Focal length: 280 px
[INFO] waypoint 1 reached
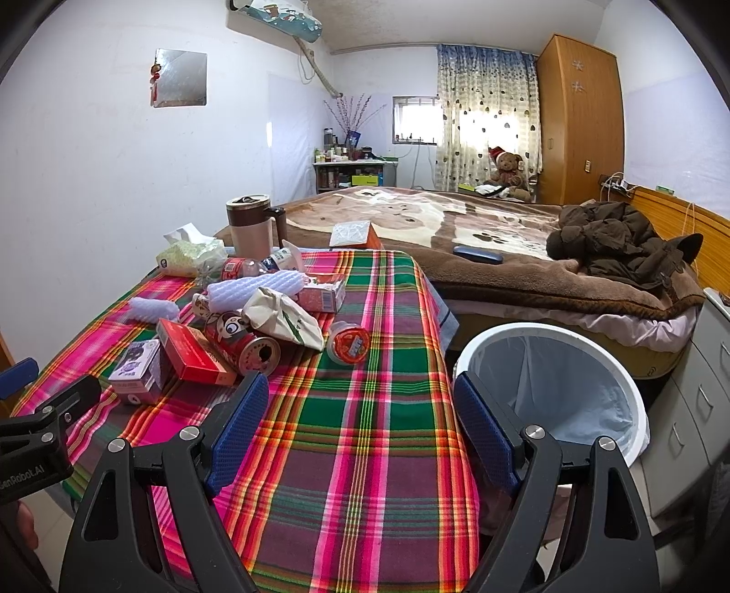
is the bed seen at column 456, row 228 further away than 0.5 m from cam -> yes
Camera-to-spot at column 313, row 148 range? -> 2.34 m
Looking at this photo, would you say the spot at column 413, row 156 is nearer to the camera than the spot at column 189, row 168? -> no
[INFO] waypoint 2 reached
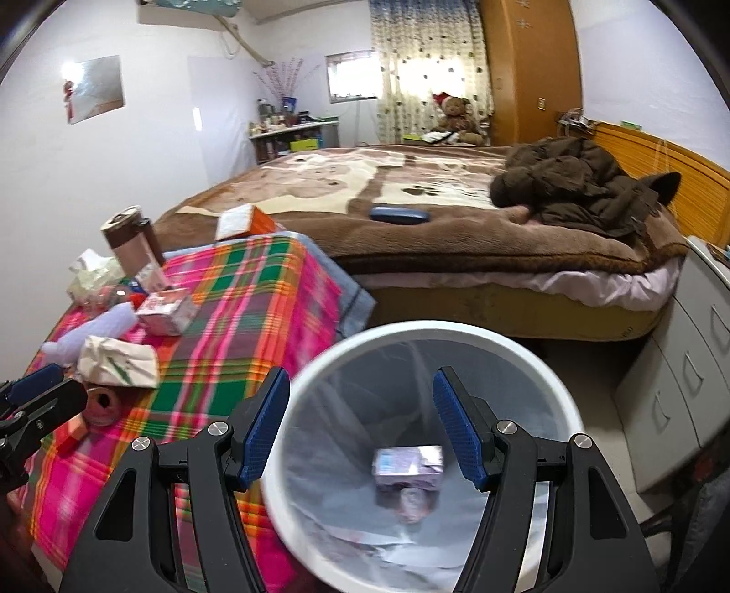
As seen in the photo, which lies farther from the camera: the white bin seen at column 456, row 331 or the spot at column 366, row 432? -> the spot at column 366, row 432
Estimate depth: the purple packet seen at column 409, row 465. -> 0.25 m
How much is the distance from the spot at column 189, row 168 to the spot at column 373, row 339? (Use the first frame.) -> 1.56 m
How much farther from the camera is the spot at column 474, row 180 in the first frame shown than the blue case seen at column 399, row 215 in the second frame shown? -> 1.68 m
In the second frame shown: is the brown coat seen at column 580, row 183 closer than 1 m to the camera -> yes
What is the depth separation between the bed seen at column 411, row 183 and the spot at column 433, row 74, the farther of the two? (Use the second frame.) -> 0.85 m
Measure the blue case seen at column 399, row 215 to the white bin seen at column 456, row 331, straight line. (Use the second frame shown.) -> 0.45 m
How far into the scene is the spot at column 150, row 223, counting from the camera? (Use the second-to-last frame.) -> 1.12 m
